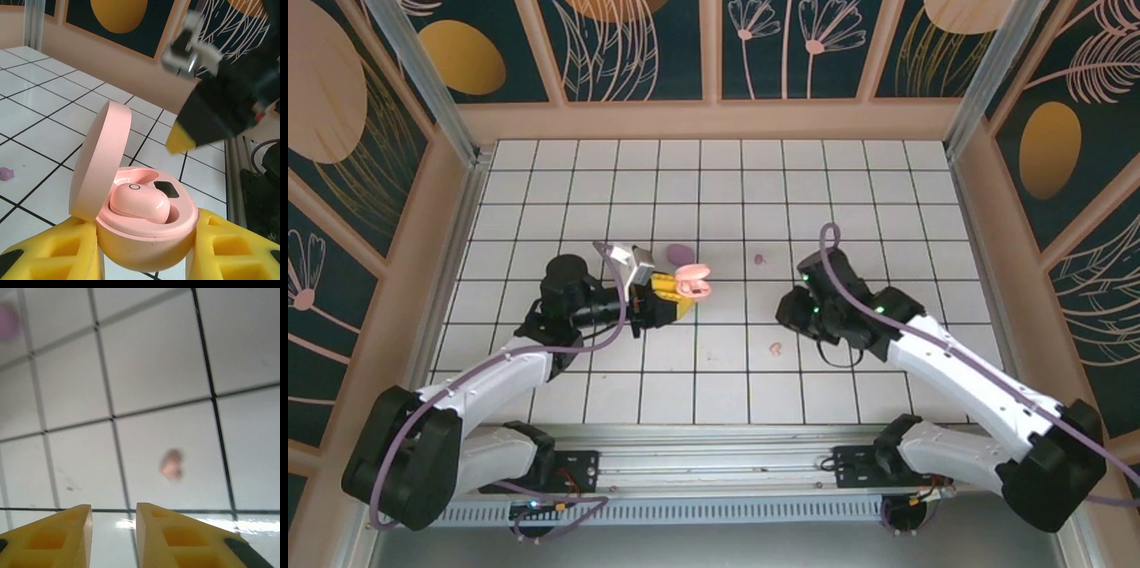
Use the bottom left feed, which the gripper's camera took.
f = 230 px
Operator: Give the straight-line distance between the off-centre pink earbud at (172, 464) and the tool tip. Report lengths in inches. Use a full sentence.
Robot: The gap from the gripper tips to the off-centre pink earbud at (172, 464) is around 5.4 inches.
